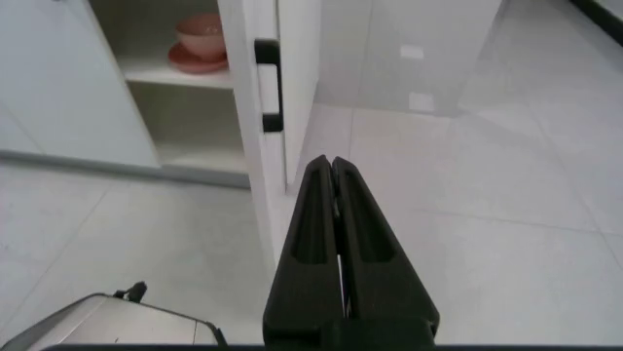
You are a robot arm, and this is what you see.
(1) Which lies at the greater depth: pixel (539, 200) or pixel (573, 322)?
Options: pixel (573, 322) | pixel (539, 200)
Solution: pixel (539, 200)
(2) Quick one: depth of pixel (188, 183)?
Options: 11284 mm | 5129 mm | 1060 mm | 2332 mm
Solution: 1060 mm
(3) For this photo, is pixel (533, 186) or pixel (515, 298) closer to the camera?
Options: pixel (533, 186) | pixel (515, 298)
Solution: pixel (515, 298)
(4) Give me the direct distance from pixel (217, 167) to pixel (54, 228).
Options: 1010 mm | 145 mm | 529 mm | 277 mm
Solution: 529 mm
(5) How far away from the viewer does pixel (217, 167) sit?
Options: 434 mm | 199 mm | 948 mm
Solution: 948 mm
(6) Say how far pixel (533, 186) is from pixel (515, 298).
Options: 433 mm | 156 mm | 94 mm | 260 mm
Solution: 433 mm
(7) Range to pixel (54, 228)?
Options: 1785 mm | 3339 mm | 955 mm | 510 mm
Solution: 955 mm
